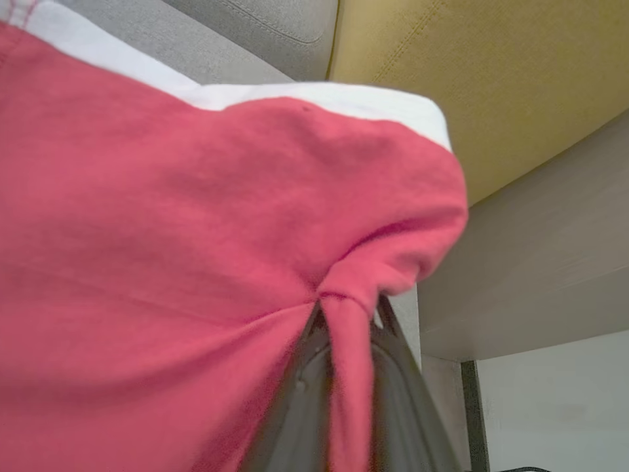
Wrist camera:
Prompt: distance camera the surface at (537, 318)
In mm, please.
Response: 467 millimetres

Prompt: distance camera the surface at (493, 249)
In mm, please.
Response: 492 millimetres

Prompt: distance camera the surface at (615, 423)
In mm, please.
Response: 456 millimetres

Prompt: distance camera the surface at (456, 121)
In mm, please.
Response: 399 millimetres

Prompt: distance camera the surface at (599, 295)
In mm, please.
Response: 390 millimetres

